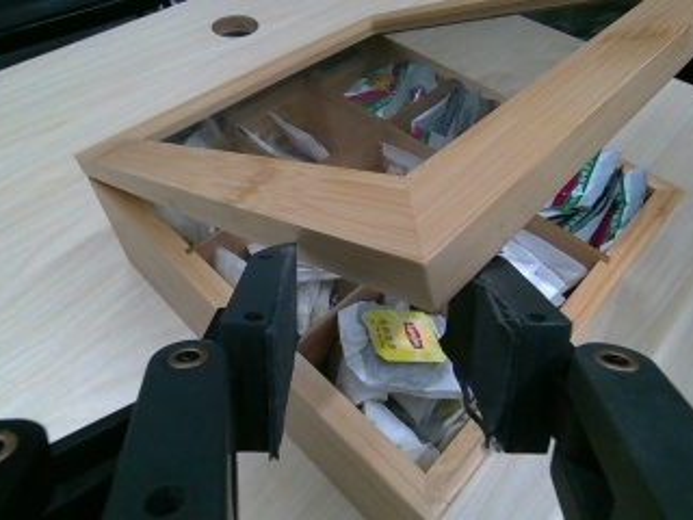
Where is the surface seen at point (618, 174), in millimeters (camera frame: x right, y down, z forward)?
(147, -46, 256)

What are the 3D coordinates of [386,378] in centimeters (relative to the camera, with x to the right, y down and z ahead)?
(1.5, 4.6, 18.4)

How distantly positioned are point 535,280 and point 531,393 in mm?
176

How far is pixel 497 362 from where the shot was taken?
0.255 feet

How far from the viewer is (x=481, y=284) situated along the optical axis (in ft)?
0.28

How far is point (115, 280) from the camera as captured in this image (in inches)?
11.49

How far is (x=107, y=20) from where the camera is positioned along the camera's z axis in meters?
1.01

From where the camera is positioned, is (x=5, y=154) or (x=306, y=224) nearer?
(x=306, y=224)

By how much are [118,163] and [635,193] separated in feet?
0.85

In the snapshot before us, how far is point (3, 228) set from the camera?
12.33 inches

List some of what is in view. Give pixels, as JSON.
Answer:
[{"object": "raised lid", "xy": [386, 211]}]

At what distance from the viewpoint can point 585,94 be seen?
0.12m

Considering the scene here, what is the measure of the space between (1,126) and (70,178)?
0.323 feet

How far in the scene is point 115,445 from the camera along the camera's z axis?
0.07 m

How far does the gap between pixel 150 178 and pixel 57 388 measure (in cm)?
14.2

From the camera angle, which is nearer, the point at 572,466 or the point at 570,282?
the point at 572,466

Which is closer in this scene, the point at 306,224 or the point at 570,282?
the point at 306,224

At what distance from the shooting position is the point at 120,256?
11.95 inches
